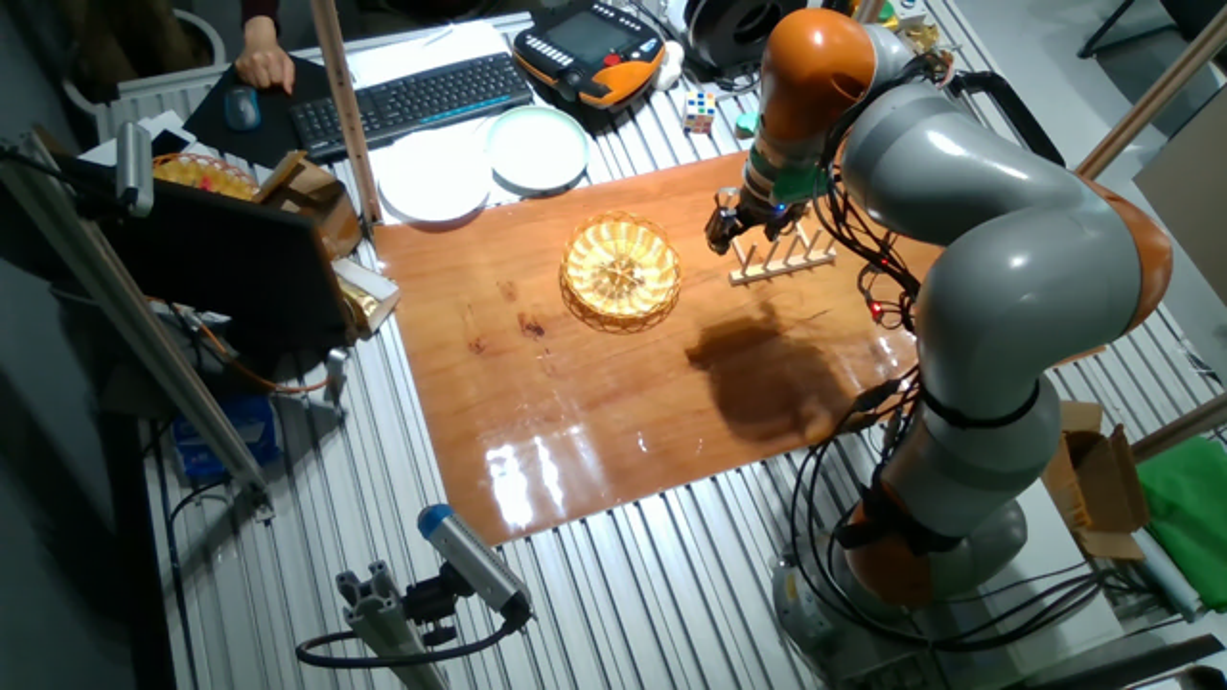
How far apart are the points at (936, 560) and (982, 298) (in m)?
0.347
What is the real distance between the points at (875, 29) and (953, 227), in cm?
30.7
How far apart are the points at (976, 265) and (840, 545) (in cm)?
41.5
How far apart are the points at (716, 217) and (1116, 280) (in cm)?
62.3
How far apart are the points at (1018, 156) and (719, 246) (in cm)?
54.7
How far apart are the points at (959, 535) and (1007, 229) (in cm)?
34.2
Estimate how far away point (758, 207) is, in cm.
120.8
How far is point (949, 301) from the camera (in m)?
0.723
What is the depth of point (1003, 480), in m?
0.850
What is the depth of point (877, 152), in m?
0.856
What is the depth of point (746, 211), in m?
1.235
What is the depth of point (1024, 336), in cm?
70.5
